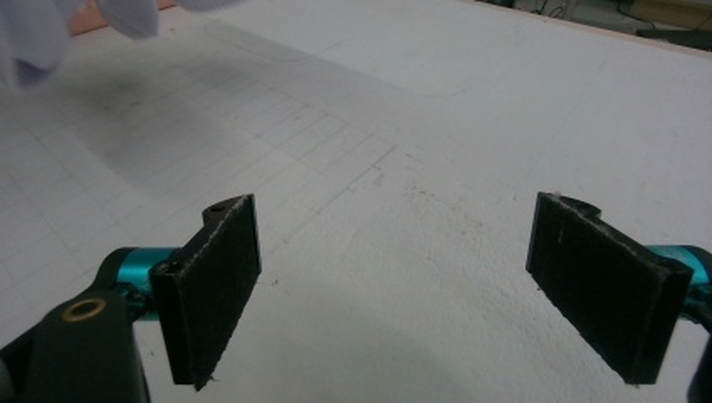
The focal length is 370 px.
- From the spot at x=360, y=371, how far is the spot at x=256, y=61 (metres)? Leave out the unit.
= 0.274
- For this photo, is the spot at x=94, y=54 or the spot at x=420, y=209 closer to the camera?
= spot at x=420, y=209
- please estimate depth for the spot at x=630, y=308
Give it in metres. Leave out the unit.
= 0.067
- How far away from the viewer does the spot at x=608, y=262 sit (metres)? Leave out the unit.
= 0.072
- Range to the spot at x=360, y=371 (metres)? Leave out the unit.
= 0.138
